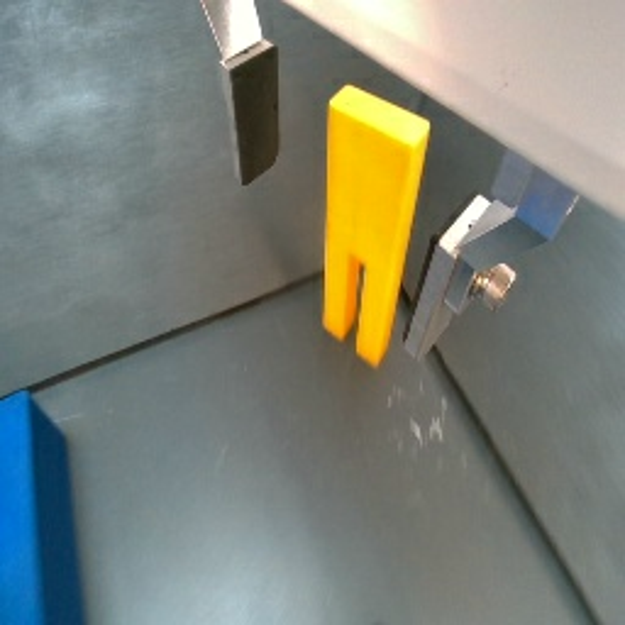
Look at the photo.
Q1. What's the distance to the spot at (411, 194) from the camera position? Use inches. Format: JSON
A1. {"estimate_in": 8.4}

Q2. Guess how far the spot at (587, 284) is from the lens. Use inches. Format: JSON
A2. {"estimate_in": 9.5}

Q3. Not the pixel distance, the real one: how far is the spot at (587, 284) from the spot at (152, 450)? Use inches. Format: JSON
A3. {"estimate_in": 12.0}

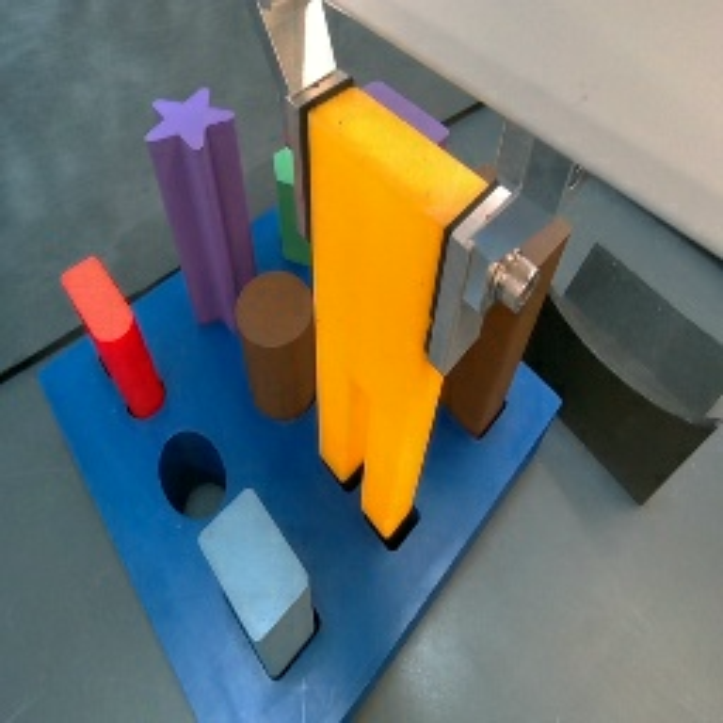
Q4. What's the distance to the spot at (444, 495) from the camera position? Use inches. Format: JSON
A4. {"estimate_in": 9.5}

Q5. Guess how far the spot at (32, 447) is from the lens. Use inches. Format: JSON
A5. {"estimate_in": 11.9}

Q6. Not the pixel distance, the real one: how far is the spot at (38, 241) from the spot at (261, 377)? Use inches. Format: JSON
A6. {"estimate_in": 8.6}

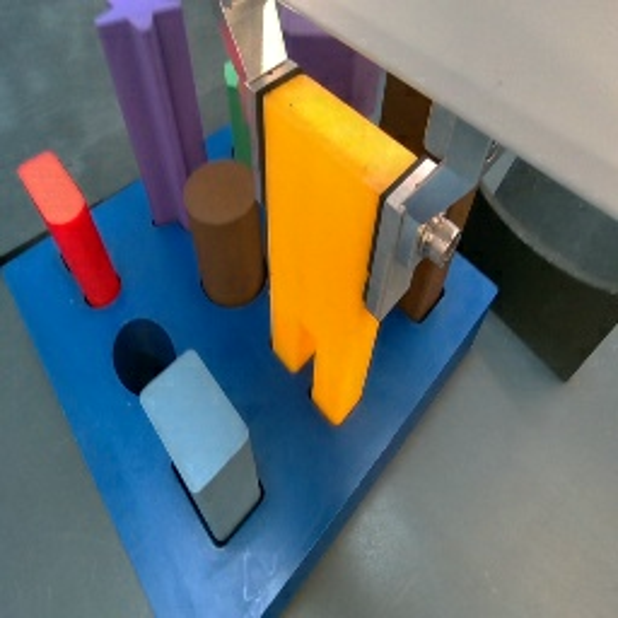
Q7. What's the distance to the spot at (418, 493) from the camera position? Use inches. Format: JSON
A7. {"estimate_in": 9.1}

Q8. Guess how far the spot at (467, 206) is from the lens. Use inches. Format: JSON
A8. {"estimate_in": 7.5}

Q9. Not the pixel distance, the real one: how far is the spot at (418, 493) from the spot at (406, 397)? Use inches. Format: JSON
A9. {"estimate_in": 2.3}

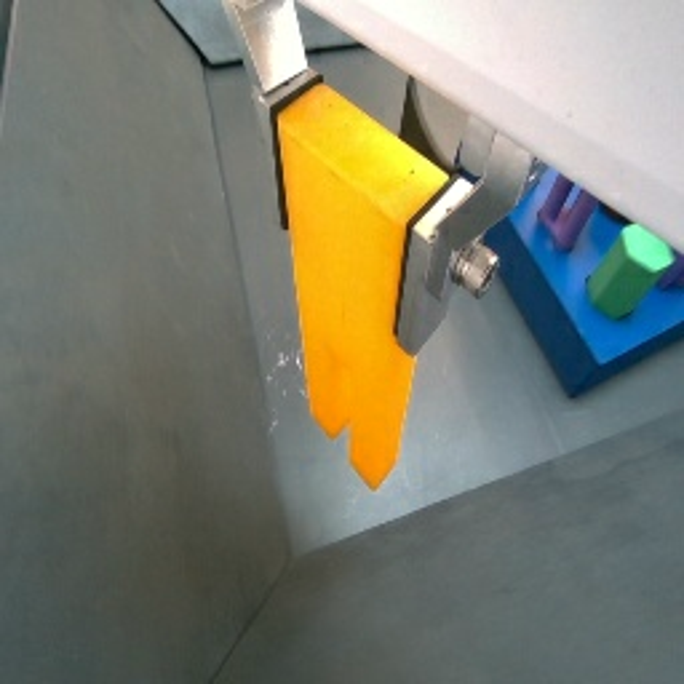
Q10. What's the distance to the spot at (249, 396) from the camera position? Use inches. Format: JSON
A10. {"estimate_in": 13.9}

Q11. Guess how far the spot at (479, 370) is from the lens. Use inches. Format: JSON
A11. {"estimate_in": 15.7}

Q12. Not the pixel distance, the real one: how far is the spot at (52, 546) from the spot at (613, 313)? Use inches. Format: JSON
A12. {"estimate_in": 16.9}

